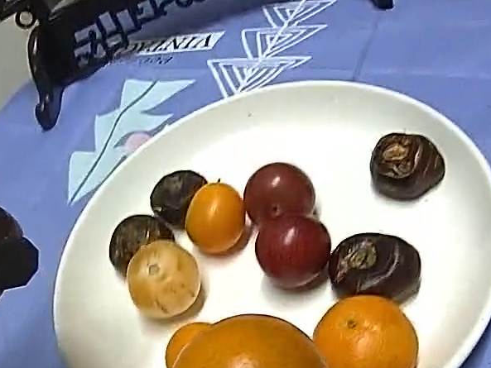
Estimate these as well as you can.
For the white plate seen at <322, 126> to get to the round orange fruit seen at <216, 212>, it must be dragged across the image to the left.
The way the white plate seen at <322, 126> must go, vertically in the frame, to land at the round orange fruit seen at <216, 212> is down.
